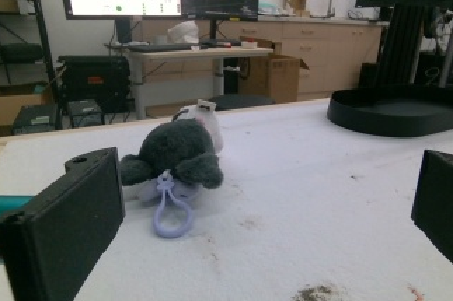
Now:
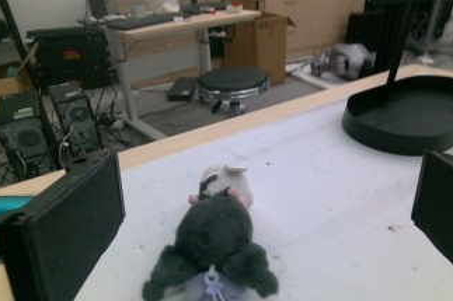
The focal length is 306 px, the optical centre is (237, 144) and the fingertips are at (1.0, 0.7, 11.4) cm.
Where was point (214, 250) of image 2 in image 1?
[170, 153]
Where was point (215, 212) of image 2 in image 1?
[177, 124]
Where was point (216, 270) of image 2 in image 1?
[170, 173]
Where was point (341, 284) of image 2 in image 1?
[292, 206]
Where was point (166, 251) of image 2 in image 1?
[128, 156]
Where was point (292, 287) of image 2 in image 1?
[244, 204]
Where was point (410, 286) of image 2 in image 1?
[360, 212]
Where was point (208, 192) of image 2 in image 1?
[177, 119]
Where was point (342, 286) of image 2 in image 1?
[293, 207]
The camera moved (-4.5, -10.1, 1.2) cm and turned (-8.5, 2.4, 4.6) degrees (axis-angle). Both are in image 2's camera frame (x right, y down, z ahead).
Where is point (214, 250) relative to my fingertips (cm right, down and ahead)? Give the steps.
Match in image 1: (170, 153)
Lens distortion: small
With the camera's turn undone = (170, 153) rotated by (8.5, -2.4, -4.6) degrees = (155, 113)
Disparity in y = 113 − 250 = -137 px
Pixels from centre = 113 − 144 = -31 px
Depth = (focal length × move down − pixels from centre × move ahead) / disparity = (306 × (-10.1) − (-31) × 1.2) / (-137) = (-3090.6 − (-37.2)) / (-137) = -3053.4 / (-137) = 22.3 cm
Right of the camera = (x − centre x) × depth / focal length = (214 − 237) × 22.3 / 306 = -1.7 cm
Down from the camera = (y − centre y) × depth / focal length = (250 − 144) × 22.3 / 306 = 7.7 cm
Offset = (right, down, depth) − fingertips = (-1.7, 7.7, 22.3) − (1.0, 0.7, 11.4) = (-2.7, 7.0, 10.9) cm
Is that point where the fingertips would close? no
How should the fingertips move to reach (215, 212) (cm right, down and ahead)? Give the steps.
Match in image 1: (177, 124)
Lens distortion: small
With the camera's turn undone = (177, 124) rotated by (8.5, -2.4, -4.6) degrees = (159, 83)
Disparity in y = 83 − 212 = -129 px
Pixels from centre = 83 − 144 = -61 px
Depth = (focal length × move down − pixels from centre × move ahead) / disparity = (306 × (-10.1) − (-61) × 1.2) / (-129) = (-3090.6 − (-73.2)) / (-129) = -3017.4 / (-129) = 23.4 cm
Right of the camera = (x − centre x) × depth / focal length = (215 − 237) × 23.4 / 306 = -1.7 cm
Down from the camera = (y − centre y) × depth / focal length = (212 − 144) × 23.4 / 306 = 5.2 cm
Offset = (right, down, depth) − fingertips = (-1.7, 5.2, 23.4) − (1.0, 0.7, 11.4) = (-2.7, 4.5, 12.0) cm
Is that point where the fingertips would close? no
